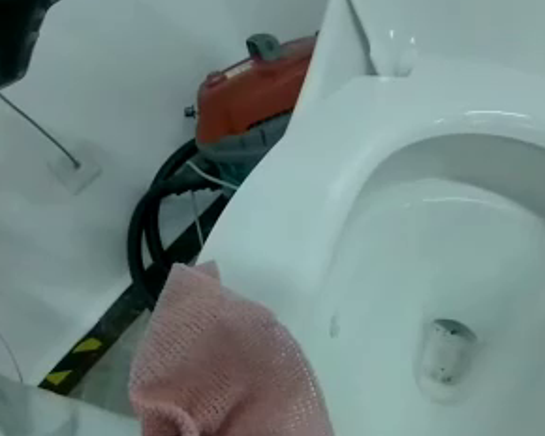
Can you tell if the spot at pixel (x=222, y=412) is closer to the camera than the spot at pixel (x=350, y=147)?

Yes

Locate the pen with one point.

I can't spot any pen.

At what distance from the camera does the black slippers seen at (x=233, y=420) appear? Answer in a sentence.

The camera can't see the black slippers from here.

